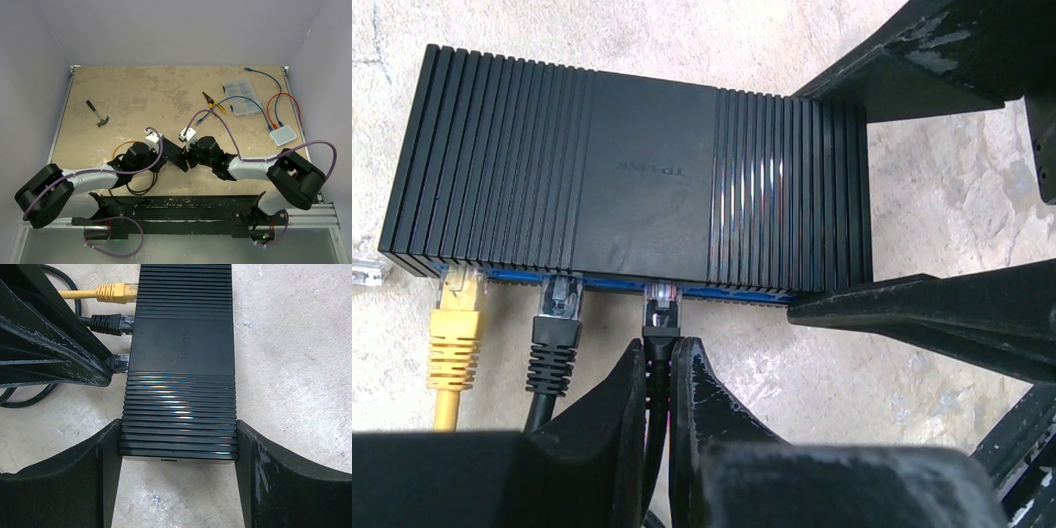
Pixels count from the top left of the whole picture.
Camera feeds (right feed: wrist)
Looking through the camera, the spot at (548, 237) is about 12.9 centimetres away.
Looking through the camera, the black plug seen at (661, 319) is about 13.9 centimetres away.
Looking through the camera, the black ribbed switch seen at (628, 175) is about 13.8 centimetres away.
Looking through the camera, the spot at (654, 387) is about 12.7 centimetres away.
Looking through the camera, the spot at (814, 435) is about 19.7 centimetres away.
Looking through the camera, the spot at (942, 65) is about 14.5 centimetres away.
